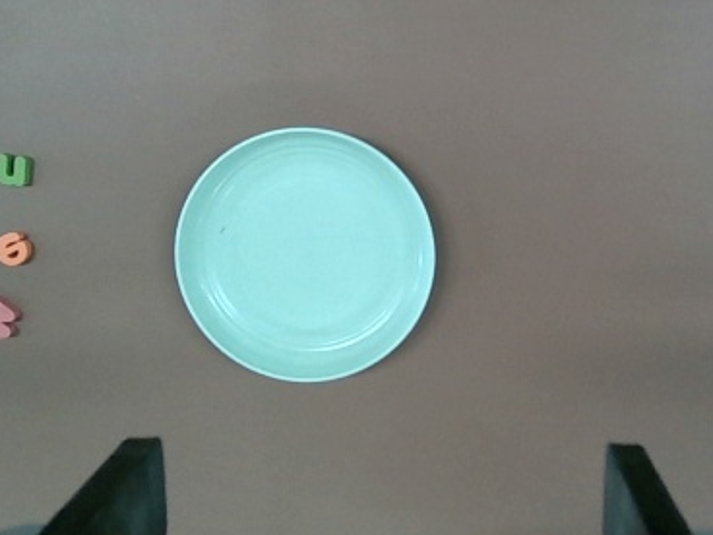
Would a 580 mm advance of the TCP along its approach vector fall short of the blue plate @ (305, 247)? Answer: no
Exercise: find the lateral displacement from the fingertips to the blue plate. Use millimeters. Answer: left 92 mm
